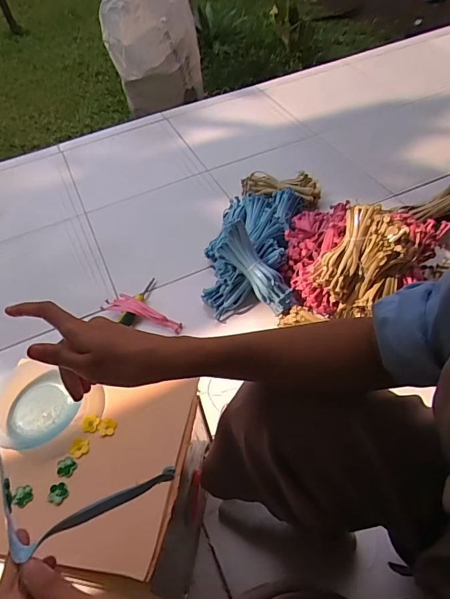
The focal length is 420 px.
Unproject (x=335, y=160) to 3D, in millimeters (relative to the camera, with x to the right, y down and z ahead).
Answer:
(341, -429, 1308)

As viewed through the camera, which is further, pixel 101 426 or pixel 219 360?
pixel 101 426

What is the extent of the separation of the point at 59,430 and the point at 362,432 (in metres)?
0.375

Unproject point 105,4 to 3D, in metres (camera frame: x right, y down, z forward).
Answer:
(-0.420, -1.035, 1.487)

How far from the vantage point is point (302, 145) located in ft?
4.225

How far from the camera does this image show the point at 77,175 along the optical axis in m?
1.289

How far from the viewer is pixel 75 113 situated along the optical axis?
204.9 centimetres

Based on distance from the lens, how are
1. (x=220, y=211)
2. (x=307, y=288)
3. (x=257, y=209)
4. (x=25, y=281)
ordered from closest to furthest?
(x=307, y=288) → (x=257, y=209) → (x=220, y=211) → (x=25, y=281)

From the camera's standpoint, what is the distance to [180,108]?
1465 mm

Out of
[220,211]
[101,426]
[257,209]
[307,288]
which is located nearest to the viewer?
[101,426]

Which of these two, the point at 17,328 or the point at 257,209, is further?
the point at 17,328

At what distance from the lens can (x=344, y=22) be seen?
2.366 meters

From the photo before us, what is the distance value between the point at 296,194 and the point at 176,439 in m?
0.750

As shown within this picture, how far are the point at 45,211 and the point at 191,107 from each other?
2.045 ft

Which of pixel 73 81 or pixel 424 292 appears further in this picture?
pixel 73 81

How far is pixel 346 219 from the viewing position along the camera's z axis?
84.3 centimetres

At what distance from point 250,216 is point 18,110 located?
1.629 m

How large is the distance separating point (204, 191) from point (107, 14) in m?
0.861

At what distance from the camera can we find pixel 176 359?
34.4 centimetres

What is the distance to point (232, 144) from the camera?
54.89 inches

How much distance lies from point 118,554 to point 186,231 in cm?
89.5

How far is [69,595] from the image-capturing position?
0.248 meters

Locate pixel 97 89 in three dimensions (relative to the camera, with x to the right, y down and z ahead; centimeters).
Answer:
(-64.3, -106.2, 214.5)
